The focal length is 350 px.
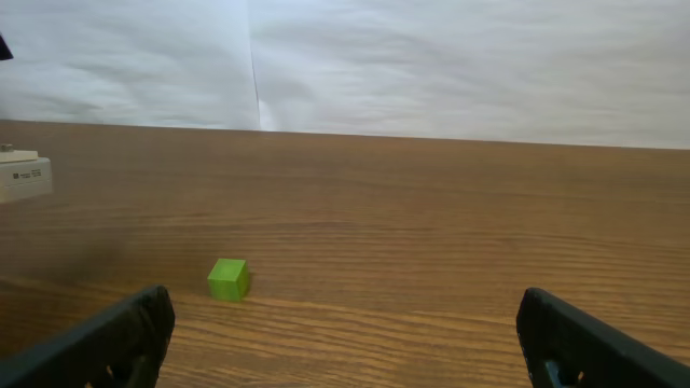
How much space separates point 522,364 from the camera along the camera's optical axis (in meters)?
0.27

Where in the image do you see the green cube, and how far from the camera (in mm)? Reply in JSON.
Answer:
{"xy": [228, 279], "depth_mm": 305}

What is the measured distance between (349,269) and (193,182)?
0.904 feet

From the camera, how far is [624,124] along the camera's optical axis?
0.57 metres

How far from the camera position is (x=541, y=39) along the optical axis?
1.707 feet

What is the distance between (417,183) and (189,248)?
302 mm

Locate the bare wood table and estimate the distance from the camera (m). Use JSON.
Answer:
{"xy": [454, 237], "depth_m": 0.395}

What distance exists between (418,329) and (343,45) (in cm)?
44.4

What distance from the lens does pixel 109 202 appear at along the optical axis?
451 millimetres

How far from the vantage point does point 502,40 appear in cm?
52.7

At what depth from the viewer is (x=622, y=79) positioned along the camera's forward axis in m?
0.54

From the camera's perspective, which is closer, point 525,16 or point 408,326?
point 408,326

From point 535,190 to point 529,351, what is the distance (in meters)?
0.45

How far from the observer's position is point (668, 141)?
58.2cm

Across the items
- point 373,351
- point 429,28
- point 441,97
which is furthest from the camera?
point 441,97

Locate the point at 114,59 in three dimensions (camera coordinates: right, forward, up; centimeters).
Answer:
(-40.4, 61.2, 24.3)

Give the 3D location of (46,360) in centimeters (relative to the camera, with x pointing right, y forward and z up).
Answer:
(-5.3, 6.2, -2.9)

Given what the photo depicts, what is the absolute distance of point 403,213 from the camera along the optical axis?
1.421 feet

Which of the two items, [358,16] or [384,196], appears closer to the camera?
[384,196]
